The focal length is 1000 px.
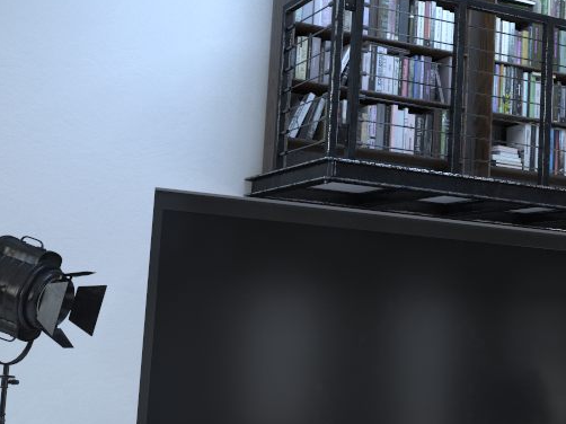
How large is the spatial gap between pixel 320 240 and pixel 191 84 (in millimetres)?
1094

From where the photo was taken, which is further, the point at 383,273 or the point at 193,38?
the point at 383,273

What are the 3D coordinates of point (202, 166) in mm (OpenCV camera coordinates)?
(-402, -229, 5002)

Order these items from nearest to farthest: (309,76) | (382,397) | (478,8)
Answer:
(478,8) < (309,76) < (382,397)

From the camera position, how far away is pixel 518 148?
5.53m

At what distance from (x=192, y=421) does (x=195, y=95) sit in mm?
1629

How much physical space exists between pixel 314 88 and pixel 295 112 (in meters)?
0.20

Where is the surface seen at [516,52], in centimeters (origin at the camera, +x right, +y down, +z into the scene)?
(129, -88, 548)

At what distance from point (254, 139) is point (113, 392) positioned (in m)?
1.44

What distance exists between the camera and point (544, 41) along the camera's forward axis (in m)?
4.77

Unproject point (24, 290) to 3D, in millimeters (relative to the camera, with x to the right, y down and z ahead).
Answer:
(-988, 299, 3843)

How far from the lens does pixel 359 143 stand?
4.32 m

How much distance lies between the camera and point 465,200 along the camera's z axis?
5264 mm

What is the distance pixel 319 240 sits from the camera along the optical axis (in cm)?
536

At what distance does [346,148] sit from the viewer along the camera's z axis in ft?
14.1

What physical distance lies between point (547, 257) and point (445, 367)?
0.95 metres

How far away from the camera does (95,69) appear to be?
4.82 metres

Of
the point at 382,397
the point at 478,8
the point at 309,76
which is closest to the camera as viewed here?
the point at 478,8

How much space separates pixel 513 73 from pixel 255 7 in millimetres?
1474

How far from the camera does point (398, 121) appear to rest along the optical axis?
204 inches

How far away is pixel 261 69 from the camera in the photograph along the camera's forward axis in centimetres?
517

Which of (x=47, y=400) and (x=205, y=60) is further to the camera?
(x=205, y=60)

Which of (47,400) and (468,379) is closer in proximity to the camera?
(47,400)
